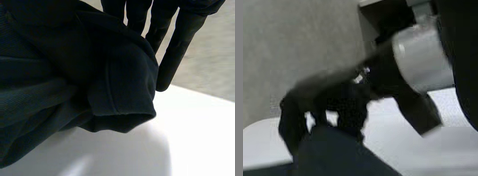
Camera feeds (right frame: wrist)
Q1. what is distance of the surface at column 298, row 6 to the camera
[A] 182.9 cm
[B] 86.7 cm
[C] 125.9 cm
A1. [C] 125.9 cm

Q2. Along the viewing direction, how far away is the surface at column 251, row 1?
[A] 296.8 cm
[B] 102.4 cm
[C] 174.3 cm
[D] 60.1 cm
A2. [B] 102.4 cm

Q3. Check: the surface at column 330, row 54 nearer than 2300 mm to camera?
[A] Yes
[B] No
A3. [A] Yes

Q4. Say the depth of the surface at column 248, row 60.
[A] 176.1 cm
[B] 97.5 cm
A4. [B] 97.5 cm

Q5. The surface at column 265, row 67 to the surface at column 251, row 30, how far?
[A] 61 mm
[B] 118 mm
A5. [B] 118 mm

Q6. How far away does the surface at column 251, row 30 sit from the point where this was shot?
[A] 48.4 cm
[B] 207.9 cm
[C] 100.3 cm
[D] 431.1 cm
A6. [C] 100.3 cm

